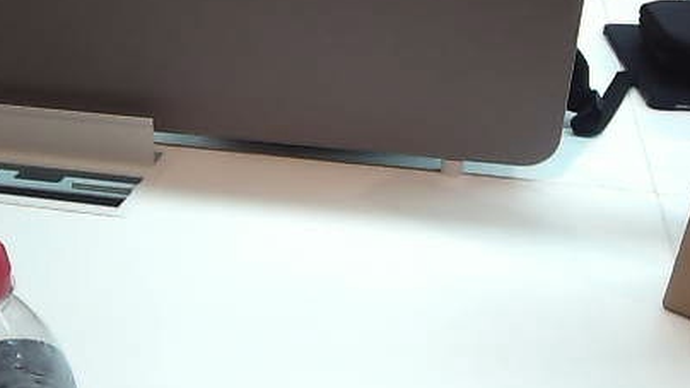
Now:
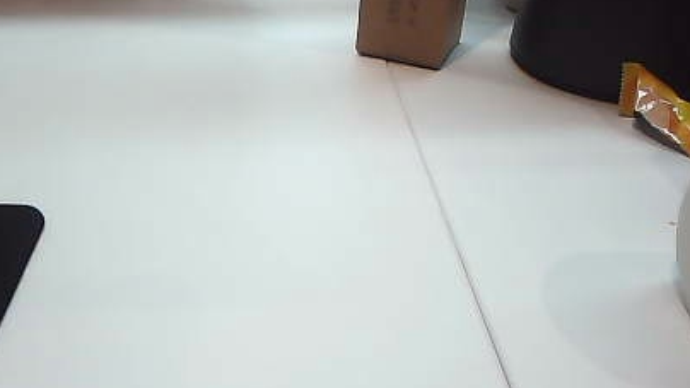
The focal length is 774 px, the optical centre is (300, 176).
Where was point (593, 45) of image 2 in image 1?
out of view
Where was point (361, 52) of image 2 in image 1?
[668, 307]
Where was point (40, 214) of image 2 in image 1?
out of view
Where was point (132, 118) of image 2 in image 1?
[453, 363]
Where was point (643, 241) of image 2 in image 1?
out of view
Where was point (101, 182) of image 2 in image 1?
out of view
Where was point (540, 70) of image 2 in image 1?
out of view
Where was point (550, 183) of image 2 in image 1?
out of view
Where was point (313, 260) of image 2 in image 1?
out of view
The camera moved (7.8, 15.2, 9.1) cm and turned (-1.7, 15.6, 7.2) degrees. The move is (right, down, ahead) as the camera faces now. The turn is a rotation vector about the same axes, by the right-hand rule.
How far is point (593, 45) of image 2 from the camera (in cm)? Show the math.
Same point in image 1: out of view, so can't triangulate
Depth by eye ≈ 51.7 cm
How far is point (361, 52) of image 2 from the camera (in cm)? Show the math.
Same point in image 1: (668, 307)
Lens distortion: small
Without the rotation = (668, 307) rotated by (1.7, -15.6, -7.2) degrees = (444, 243)
Parallax in y = 243 - 52 = 191 px
Pixels from centre = 243 - 176 = 67 px
Depth = (focal length · move down - pixels from centre · move ahead) / parallax = (774 · 15.2 - 67 · 9.1) / 191 = (11764.8 - 609.7) / 191 = 11155.1 / 191 = 58.4 cm
